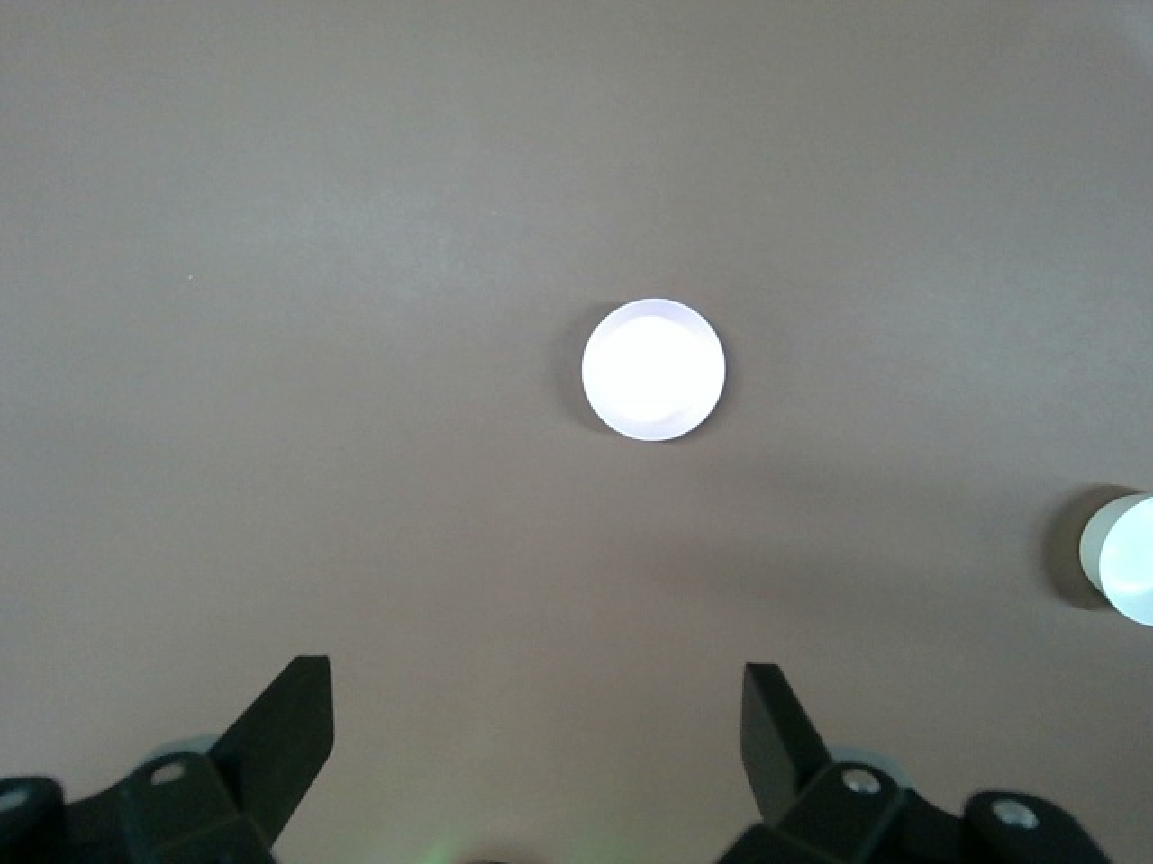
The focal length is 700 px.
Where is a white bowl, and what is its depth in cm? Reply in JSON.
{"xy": [654, 355], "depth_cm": 62.3}
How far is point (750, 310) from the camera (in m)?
0.626
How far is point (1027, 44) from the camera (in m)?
0.591
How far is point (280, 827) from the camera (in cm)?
12.5
